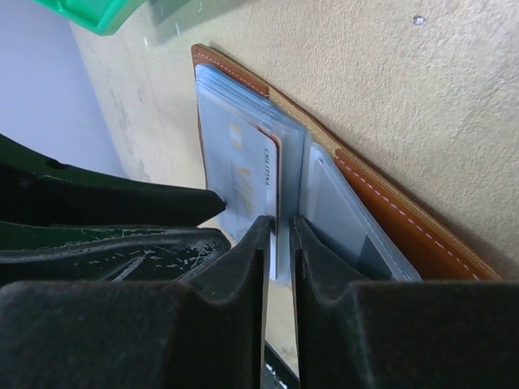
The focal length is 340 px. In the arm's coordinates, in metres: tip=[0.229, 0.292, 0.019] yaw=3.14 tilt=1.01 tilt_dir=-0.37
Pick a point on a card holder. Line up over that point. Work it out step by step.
Card holder: pixel (434, 250)
Spot straight below the gripper: (296, 214)
Gap right in the picture: about 0.066 m
Gap up in the picture: about 0.033 m, ignoring height (the point only appears below the landing spot because of the viewpoint)
Picture right, in the arm's axes = (cos(yaw), sin(yaw)) = (cos(3.14), sin(3.14)) = (-1.000, 0.002)
Picture up, in the arm's axes = (-sin(yaw), cos(yaw)) = (-0.002, -1.000)
Move = gap right * picture right + gap up * picture up = 0.066 * (-1.000, 0.002) + 0.033 * (-0.002, -1.000) = (-0.066, -0.033) m
New position = tip + move = (0.229, 0.292) + (-0.066, -0.033) = (0.163, 0.259) m
Length of the move = sqrt((-0.066)^2 + (-0.033)^2) = 0.074 m
Lined up before the move (within 0.02 m)? 0.074 >= 0.02, so no
